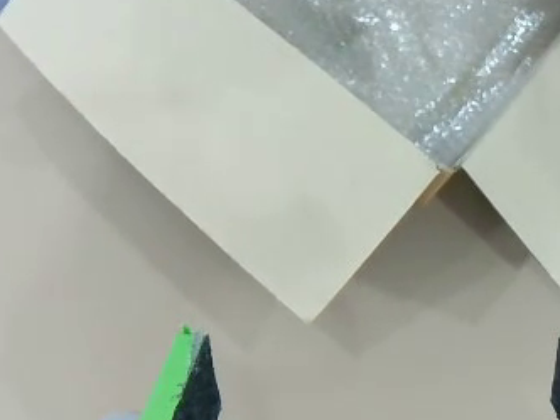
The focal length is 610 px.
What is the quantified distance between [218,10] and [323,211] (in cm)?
14.5

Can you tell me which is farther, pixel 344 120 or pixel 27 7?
pixel 27 7

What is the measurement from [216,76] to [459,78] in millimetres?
192

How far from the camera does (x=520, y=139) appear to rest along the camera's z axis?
345 mm

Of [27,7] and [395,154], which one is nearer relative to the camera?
[395,154]

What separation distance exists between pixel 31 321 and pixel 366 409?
26.1cm

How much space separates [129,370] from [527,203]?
302 millimetres

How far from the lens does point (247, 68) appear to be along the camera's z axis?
37.6cm

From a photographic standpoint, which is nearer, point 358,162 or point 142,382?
point 358,162

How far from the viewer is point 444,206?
44.5 centimetres

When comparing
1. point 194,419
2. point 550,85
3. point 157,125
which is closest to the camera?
point 194,419

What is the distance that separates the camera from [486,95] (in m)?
0.447

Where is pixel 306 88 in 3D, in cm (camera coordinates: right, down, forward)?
(1.5, -7.3, 36.5)

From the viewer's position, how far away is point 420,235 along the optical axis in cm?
44.2

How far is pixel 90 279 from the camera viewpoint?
45.0 cm

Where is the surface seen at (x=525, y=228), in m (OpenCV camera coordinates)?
(0.150, 0.013, 0.355)

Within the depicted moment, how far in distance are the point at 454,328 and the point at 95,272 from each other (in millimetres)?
270

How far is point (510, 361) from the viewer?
41.9cm

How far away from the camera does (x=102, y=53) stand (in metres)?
0.412

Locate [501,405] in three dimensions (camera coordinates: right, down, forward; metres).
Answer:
(0.159, 0.146, 0.413)

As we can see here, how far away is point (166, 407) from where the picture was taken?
4.47 inches

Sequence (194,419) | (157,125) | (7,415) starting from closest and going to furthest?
(194,419) < (157,125) < (7,415)

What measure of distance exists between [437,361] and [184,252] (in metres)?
0.201
